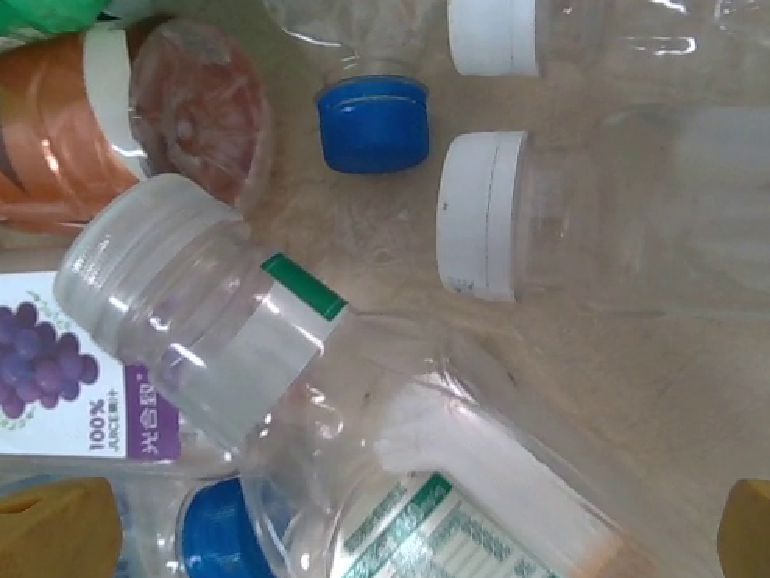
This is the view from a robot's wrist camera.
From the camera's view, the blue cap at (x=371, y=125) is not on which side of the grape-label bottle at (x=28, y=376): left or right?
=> left
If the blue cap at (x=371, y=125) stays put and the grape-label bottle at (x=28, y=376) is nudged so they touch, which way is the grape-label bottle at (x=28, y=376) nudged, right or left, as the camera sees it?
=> right
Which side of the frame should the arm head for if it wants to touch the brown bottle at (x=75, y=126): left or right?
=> left
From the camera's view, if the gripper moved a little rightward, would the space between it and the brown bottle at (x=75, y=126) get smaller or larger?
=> larger
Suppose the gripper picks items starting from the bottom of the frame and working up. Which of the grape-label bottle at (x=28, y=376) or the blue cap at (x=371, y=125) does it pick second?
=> the blue cap
